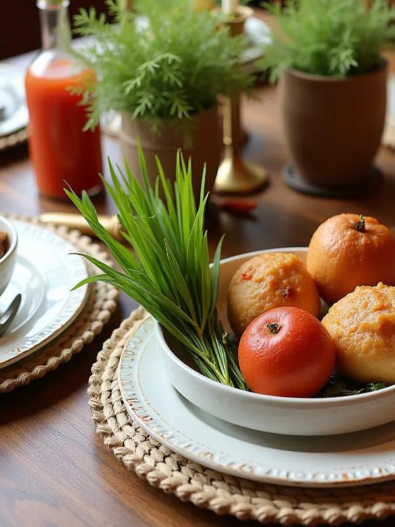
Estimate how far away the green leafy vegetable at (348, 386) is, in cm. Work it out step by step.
Edge pixels: (318, 393), (386, 386)
True size ≈ 5.7 cm
Apparent size = √((386 - 318)² + (393 - 386)²) = 68 px
Focal length ≈ 850 px
Distance = focal length × true size / apparent size = 850 × 5.7 / 68 = 71.2 cm
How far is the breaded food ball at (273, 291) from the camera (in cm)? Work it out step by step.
Edge pixels: (226, 303), (313, 280)
True size ≈ 8.4 cm
Apparent size = √((313 - 226)² + (303 - 280)²) = 90 px
Distance = focal length × true size / apparent size = 850 × 8.4 / 90 = 79.3 cm
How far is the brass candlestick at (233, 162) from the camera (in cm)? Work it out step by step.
Edge pixels: (241, 5), (241, 195)
True size ≈ 27.0 cm
Apparent size = 195 - 5 = 190 px
Distance = focal length × true size / apparent size = 850 × 27.0 / 190 = 120.8 cm
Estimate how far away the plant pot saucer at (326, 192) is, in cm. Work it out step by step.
Edge pixels: (282, 179), (382, 181)
True size ≈ 14.0 cm
Apparent size = √((382 - 282)² + (181 - 179)²) = 100 px
Distance = focal length × true size / apparent size = 850 × 14.0 / 100 = 119.0 cm
